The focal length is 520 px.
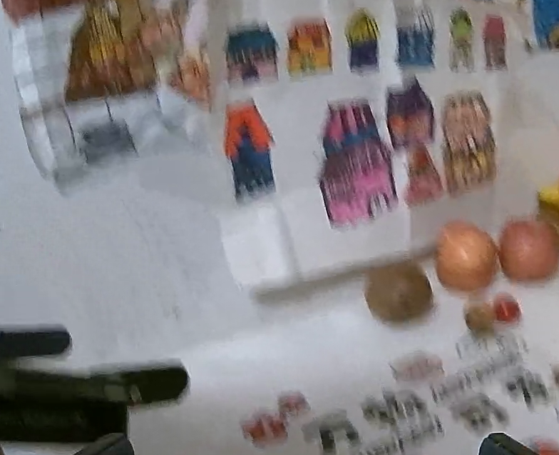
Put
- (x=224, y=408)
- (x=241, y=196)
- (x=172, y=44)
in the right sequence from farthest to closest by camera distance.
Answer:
(x=241, y=196) → (x=172, y=44) → (x=224, y=408)

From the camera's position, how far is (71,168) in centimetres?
38.4

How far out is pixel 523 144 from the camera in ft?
1.878

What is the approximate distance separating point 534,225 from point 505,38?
0.212 meters

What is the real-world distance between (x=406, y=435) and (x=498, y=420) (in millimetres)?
63

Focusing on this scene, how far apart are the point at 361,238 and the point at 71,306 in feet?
0.863

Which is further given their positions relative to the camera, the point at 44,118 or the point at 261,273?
the point at 261,273

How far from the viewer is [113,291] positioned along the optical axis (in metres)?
0.417

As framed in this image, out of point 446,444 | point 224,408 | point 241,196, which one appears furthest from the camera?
point 241,196

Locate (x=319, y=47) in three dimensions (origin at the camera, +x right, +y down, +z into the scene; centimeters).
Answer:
(3.3, -15.6, 44.2)

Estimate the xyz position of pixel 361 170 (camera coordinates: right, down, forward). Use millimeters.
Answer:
(74, -53, 483)

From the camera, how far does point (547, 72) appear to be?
570mm

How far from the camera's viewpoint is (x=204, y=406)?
36.9 cm

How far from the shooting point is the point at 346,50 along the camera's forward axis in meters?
0.451

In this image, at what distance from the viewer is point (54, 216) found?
0.385 m

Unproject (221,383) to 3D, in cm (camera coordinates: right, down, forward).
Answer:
(-4.5, 11.8, 39.6)

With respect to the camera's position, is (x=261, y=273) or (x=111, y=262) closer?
(x=111, y=262)

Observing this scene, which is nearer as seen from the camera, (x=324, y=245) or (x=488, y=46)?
(x=324, y=245)

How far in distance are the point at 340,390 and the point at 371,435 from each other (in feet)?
0.186

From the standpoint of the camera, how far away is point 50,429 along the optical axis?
15.9 centimetres

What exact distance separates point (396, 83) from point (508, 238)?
185mm

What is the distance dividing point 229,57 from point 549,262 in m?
0.350

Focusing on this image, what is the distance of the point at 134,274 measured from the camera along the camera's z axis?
1.382 feet
